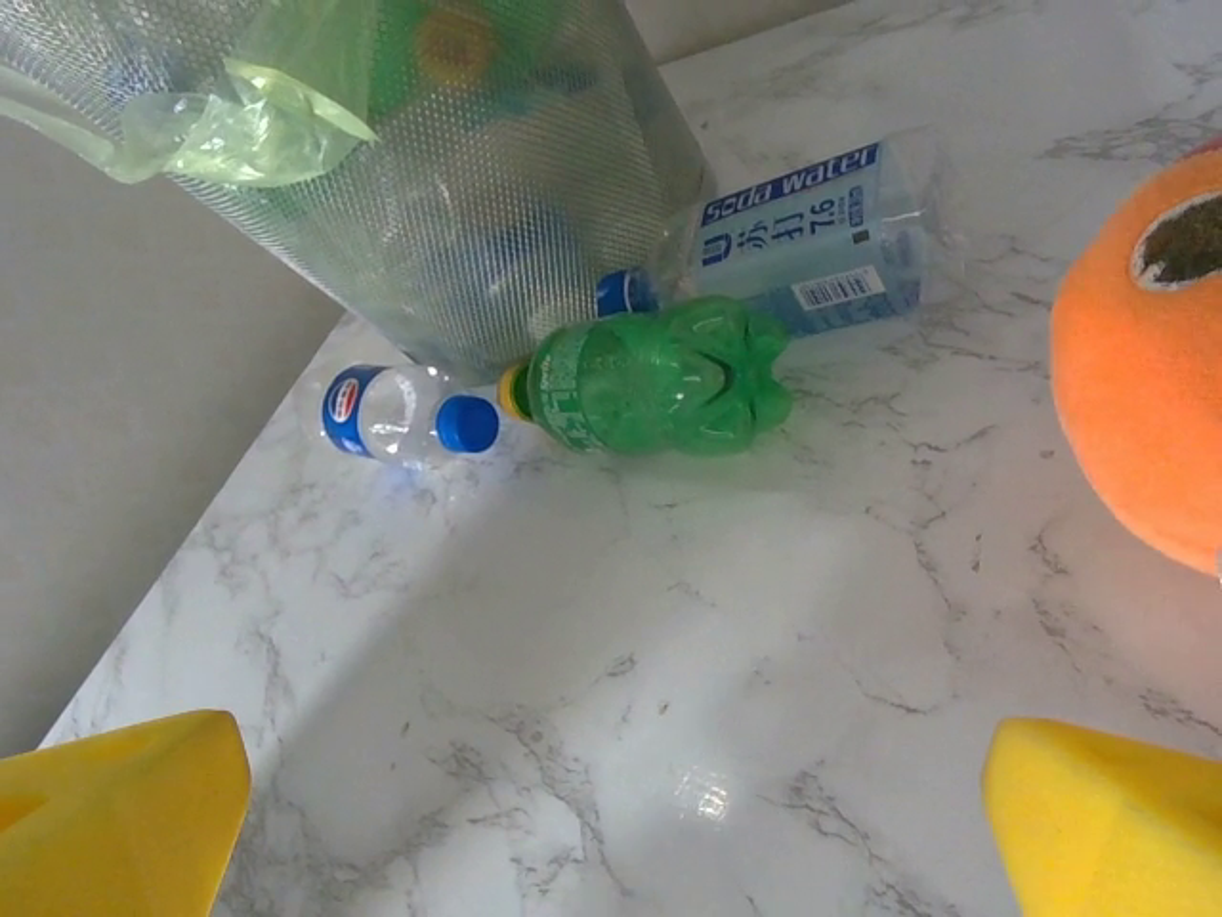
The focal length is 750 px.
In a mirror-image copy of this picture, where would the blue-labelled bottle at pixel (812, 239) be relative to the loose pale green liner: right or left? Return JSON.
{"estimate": "left"}
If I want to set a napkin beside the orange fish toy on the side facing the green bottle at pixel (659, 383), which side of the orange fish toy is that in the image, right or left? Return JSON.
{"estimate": "left"}
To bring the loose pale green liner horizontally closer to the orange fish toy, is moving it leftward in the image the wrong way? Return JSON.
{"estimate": "yes"}
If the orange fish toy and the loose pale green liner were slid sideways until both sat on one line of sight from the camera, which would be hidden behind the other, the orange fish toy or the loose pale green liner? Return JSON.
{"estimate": "the loose pale green liner"}
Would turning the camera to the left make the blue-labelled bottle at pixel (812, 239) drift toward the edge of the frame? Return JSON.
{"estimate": "yes"}
